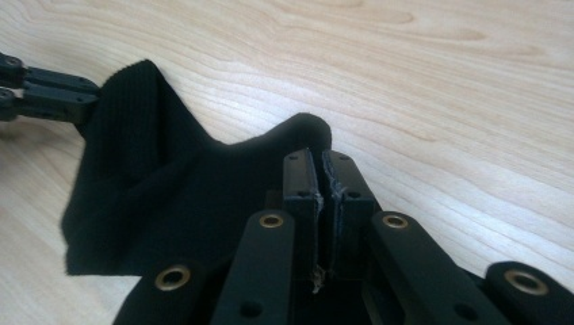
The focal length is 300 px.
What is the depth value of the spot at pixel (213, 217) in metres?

0.180

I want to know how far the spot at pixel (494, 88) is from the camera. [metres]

0.191

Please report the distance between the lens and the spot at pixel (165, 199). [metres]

0.185

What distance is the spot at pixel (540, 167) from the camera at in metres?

0.168

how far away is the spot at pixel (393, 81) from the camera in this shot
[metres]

0.204

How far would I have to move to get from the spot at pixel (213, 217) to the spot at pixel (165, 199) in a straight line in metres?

0.033

